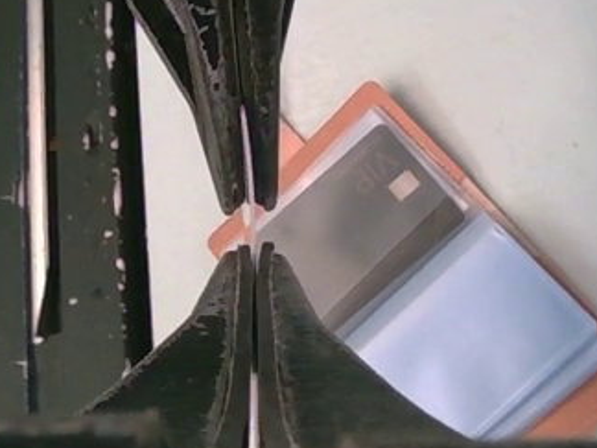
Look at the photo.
Query: Which is further off, point 360,106 or point 48,170?
Result: point 48,170
Query: What's the z-distance of point 192,408 from the camera?
Result: 7.9 centimetres
Query: Give me the difference in range between point 306,271 and point 269,388, the first being farther.
Result: 24.9 centimetres
